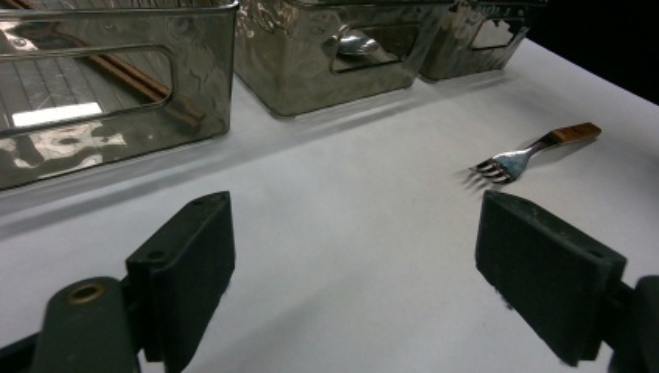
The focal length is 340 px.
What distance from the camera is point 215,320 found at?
0.432ft

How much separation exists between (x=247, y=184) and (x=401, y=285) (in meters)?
0.10

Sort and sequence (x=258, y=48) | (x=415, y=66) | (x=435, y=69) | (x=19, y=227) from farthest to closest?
(x=435, y=69) → (x=415, y=66) → (x=258, y=48) → (x=19, y=227)

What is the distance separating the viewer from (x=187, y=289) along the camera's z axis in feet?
0.22

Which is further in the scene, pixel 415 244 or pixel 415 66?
pixel 415 66

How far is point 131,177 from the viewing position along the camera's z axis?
0.17 metres

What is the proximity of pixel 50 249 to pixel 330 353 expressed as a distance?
120 millimetres

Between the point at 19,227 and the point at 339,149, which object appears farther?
the point at 339,149

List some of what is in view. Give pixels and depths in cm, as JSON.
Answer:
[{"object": "fork", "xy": [527, 153], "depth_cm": 25.6}]

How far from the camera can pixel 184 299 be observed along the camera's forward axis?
6.5cm

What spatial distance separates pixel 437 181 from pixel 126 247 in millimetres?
182

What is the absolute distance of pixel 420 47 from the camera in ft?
0.89

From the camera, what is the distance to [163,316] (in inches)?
2.44

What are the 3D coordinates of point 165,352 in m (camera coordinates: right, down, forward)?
(-0.032, 0.032, 0.065)

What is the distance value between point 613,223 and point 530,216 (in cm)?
22.4

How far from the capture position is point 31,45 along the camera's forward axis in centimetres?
11.6

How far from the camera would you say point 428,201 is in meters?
0.21

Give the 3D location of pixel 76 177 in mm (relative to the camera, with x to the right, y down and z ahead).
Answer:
(-122, -4, 161)
